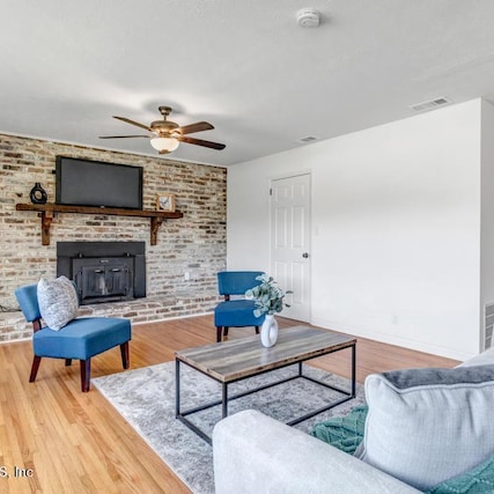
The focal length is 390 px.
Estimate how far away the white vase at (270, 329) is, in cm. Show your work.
Endpoints: (269, 314), (269, 347)
Real size ≈ 22.3 cm
Size in pixels = 347 - 314 = 33 px
Depth = focal length * real size / size in pixels = 390 * 22.3 / 33 = 263.5 cm
